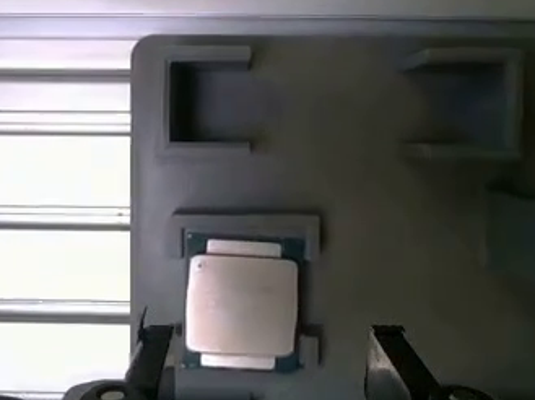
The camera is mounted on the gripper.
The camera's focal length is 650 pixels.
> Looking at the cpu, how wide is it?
1.7 inches.
